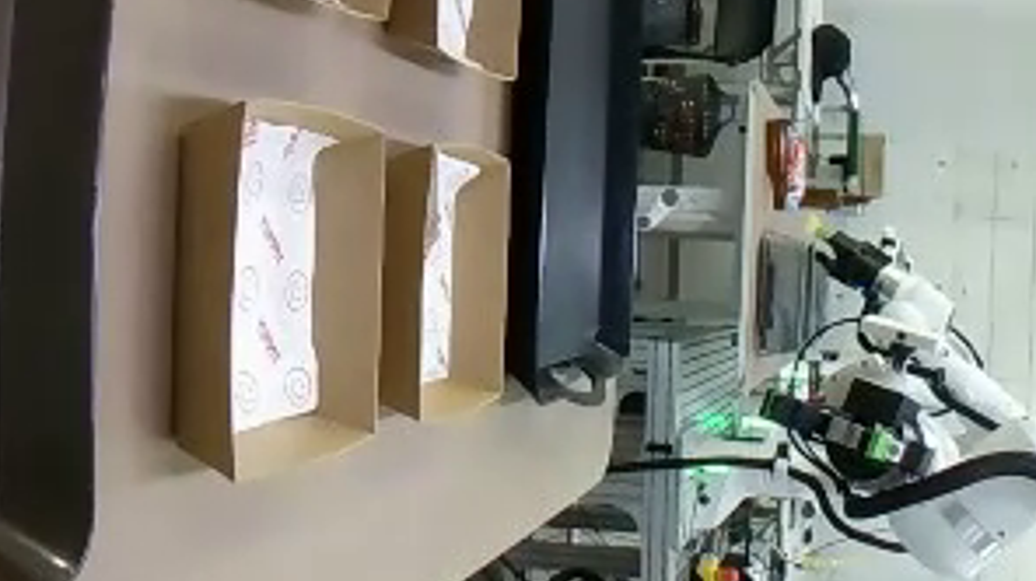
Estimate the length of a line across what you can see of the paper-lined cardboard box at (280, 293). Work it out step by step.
Physical size: about 15.5 cm
Endpoints: (280, 103), (280, 467)
Size in pixels = 467 - 103 = 364 px
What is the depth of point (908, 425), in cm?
108.4
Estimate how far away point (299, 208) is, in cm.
55.8
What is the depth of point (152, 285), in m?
0.444
